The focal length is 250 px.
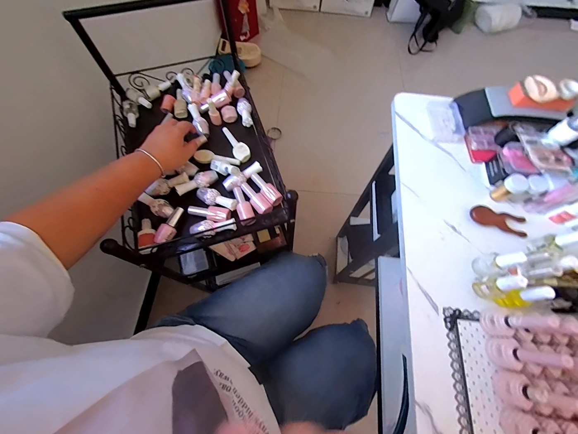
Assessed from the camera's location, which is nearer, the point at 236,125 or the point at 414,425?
the point at 414,425

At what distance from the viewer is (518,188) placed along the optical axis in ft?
1.34

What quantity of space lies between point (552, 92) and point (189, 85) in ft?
2.44

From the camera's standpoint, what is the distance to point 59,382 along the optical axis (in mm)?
194

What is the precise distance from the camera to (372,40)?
170.5cm

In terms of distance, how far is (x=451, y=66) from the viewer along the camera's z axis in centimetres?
177.8

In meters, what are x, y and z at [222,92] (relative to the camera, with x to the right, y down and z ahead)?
(-0.164, -0.306, 0.617)

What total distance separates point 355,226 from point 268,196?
491 mm

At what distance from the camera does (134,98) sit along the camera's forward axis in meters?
0.65

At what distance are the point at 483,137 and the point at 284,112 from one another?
1179 mm

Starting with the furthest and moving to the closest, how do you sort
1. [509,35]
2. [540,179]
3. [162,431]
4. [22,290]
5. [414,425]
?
[509,35], [540,179], [414,425], [22,290], [162,431]

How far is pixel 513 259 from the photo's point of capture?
1.123 ft

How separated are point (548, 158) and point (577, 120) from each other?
89 millimetres

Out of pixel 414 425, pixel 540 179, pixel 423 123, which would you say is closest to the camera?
pixel 414 425

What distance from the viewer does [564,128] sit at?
0.42 m

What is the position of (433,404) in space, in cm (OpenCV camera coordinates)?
(19.0, 24.6, 32.9)

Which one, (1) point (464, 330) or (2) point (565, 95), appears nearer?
(1) point (464, 330)

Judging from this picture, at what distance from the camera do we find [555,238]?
378 millimetres

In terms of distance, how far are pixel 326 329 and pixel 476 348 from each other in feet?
1.25

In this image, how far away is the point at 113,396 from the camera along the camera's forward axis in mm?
198

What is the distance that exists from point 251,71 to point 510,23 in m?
1.83

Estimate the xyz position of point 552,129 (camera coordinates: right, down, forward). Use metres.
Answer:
(0.451, -0.149, 0.429)

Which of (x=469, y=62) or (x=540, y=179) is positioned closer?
(x=540, y=179)
